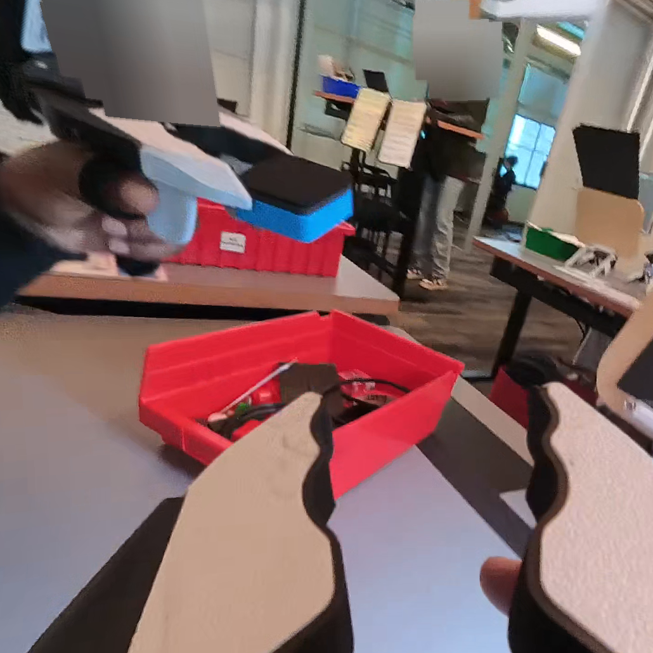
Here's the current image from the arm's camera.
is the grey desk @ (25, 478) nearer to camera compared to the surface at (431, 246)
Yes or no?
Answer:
yes
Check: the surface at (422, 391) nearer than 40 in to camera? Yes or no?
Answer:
yes
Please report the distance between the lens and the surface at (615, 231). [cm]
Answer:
It's 199.8 cm away.
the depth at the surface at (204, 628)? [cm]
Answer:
About 6.7 cm from the camera.
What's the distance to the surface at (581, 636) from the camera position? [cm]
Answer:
5.4 cm from the camera.
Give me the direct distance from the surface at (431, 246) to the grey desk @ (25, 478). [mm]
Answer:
Straight line: 3976 mm.
